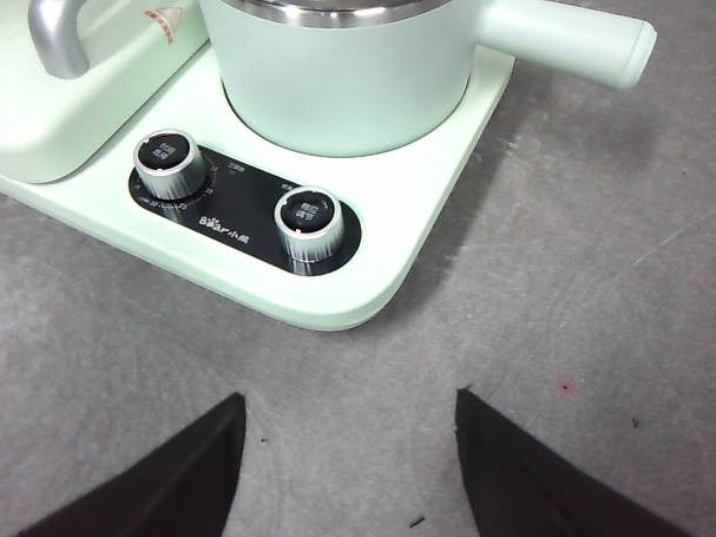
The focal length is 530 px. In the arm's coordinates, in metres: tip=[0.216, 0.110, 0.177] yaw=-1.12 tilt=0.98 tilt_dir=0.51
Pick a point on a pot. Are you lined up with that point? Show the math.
Pot: at (340, 77)
Where the gripper would land if lowered straight down: (376, 534)
Error right in the image ≈ -0.009 m
Error up in the image ≈ 0.181 m
Image right, in the arm's axes = (cos(yaw), sin(yaw)) = (cos(-1.12), sin(-1.12)) = (0.436, -0.900)
Image up, in the arm's axes = (-sin(yaw), cos(yaw)) = (0.900, 0.436)
Move = error right * image right + error up * image up = -0.009 * (0.436, -0.900) + 0.181 * (0.900, 0.436) = (0.159, 0.087) m
New position = tip + move = (0.216, 0.110) + (0.159, 0.087) = (0.375, 0.197) m
Distance to move = sqrt(0.159^2 + 0.087^2) = 0.181 m
Lined up (within 0.02 m)? 0.181 >= 0.02, so no
